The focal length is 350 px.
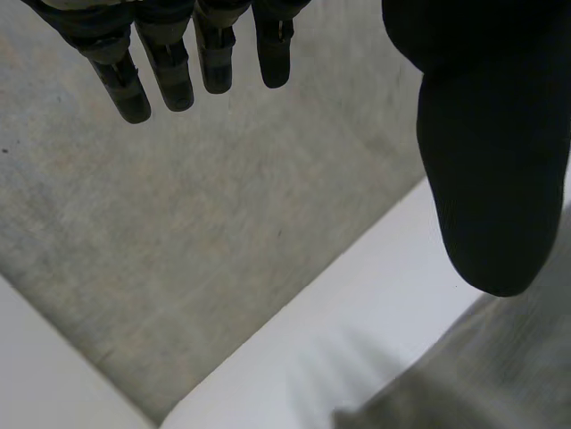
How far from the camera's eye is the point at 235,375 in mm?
505

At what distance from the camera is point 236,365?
53.6 cm

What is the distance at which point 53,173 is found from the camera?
0.53 meters

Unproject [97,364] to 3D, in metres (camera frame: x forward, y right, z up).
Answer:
(0.551, -0.299, -0.233)

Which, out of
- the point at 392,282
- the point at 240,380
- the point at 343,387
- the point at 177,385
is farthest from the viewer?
the point at 177,385

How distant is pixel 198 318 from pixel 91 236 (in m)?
0.21

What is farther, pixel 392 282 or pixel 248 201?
pixel 248 201

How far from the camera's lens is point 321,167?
2.006ft

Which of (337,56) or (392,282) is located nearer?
(392,282)

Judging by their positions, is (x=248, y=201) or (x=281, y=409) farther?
(x=248, y=201)

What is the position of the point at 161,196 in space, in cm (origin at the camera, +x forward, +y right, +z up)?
(56.2, -20.1, 3.4)

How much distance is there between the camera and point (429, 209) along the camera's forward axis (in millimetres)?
508

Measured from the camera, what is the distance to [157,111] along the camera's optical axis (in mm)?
557

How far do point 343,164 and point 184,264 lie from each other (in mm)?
320

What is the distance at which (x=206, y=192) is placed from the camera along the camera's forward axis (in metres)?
0.57

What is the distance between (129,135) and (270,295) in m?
0.35

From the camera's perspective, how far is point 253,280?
59.3cm

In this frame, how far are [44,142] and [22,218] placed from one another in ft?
0.39

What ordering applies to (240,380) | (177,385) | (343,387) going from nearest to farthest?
(343,387) → (240,380) → (177,385)

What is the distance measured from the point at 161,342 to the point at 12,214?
29.9 centimetres

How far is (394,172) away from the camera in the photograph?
638mm

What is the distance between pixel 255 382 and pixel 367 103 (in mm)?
488

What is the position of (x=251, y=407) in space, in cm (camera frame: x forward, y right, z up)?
(40.3, -4.1, -22.1)
